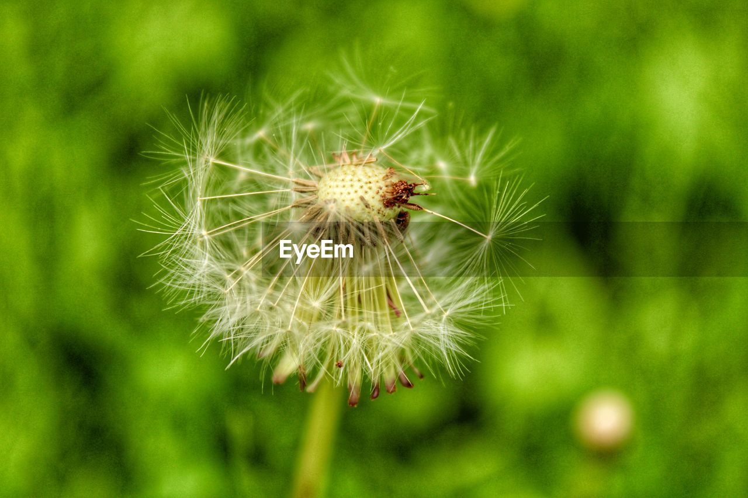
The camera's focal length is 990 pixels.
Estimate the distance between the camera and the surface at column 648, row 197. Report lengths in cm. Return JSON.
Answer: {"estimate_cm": 15.0}
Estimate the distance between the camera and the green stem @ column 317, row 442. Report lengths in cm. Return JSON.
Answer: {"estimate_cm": 11.6}
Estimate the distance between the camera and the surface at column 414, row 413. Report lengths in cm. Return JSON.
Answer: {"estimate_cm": 14.7}
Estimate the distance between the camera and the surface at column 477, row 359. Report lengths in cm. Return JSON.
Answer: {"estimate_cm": 14.3}
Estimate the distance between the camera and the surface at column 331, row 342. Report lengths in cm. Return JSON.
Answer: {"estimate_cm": 10.8}
